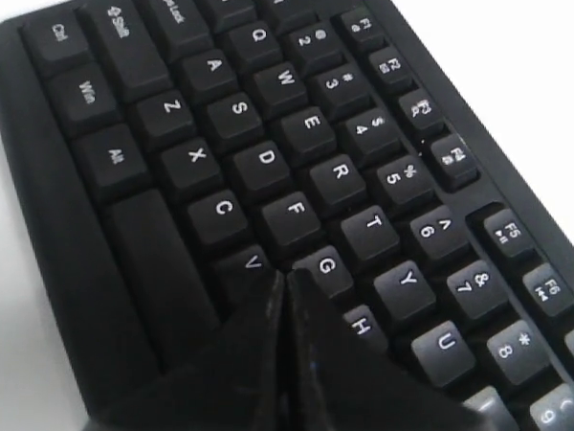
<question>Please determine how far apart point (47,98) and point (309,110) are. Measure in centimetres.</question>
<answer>Looks like 8.2 cm.</answer>
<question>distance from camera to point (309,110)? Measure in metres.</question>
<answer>0.150 m, roughly.</answer>
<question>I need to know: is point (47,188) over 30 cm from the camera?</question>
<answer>No.</answer>
